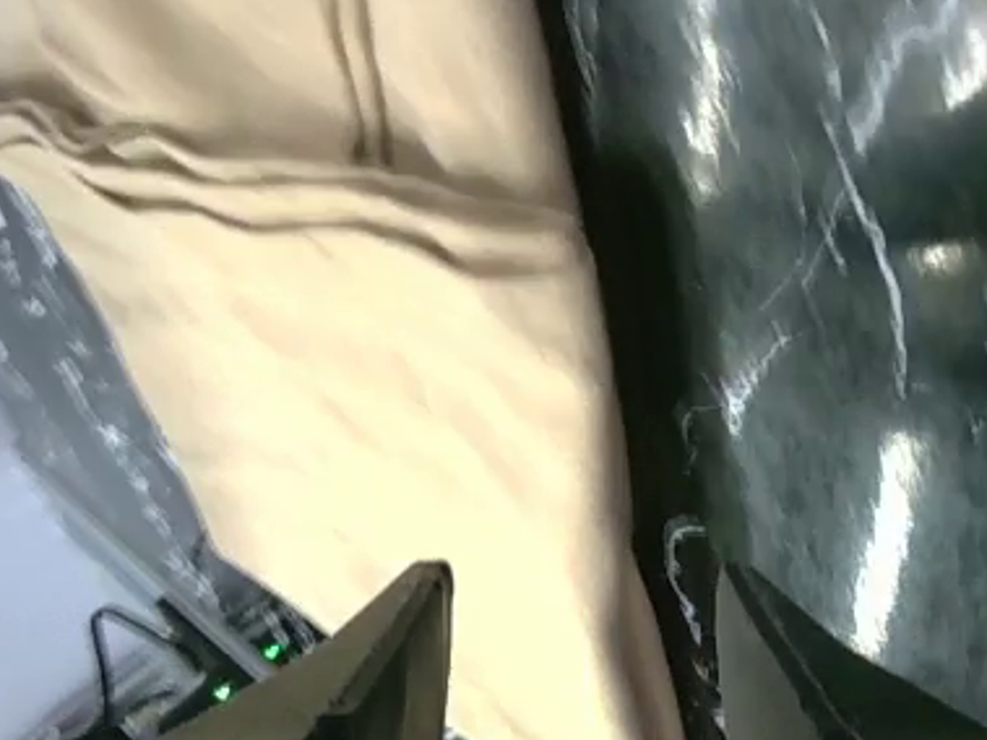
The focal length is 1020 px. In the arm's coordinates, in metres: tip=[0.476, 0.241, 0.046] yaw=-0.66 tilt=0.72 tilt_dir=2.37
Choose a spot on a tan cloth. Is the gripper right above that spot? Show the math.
Tan cloth: pixel (251, 29)
Spot straight below the gripper: (727, 444)
Error right in the picture ~ -0.104 m
Error up in the picture ~ 0.043 m
Picture right, in the arm's axes = (cos(yaw), sin(yaw)) = (cos(-0.66), sin(-0.66)) = (0.790, -0.613)
Picture up, in the arm's axes = (-sin(yaw), cos(yaw)) = (0.613, 0.790)
Move = error right * picture right + error up * picture up = -0.104 * (0.790, -0.613) + 0.043 * (0.613, 0.790) = (-0.056, 0.098) m
Target = tip + move = (0.476, 0.241) + (-0.056, 0.098) = (0.420, 0.339) m
Distance to move = sqrt((-0.056)**2 + 0.098**2) = 0.113 m
Lined up (within 0.02 m)? 0.113 >= 0.02, so no
